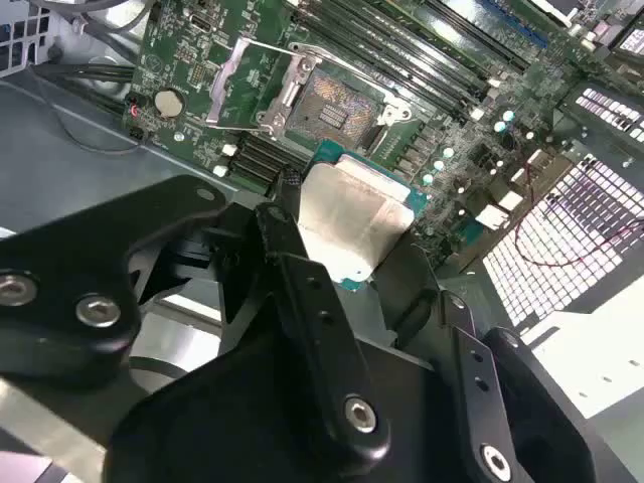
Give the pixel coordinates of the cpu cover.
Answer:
(219, 89)

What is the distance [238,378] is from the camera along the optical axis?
0.066 m

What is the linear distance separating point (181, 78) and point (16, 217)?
14.8 centimetres

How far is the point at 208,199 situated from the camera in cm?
10.1

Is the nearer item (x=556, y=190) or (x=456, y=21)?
(x=456, y=21)

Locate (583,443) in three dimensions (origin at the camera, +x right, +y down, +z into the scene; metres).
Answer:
(0.055, 0.043, 0.082)

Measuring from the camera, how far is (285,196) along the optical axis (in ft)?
0.420

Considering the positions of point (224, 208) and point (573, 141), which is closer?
point (224, 208)

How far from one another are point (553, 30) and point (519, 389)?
259mm

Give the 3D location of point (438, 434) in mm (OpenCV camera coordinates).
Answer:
(22, 37, 74)

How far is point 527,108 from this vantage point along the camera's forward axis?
0.973ft

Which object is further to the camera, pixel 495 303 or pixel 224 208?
pixel 495 303

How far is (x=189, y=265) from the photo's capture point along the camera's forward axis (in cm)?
10.0

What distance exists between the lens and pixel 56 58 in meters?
0.296

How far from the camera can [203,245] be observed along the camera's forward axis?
101 mm

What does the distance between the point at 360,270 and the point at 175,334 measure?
29.3 centimetres

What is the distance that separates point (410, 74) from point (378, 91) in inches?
0.95

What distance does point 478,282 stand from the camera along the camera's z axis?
0.323m
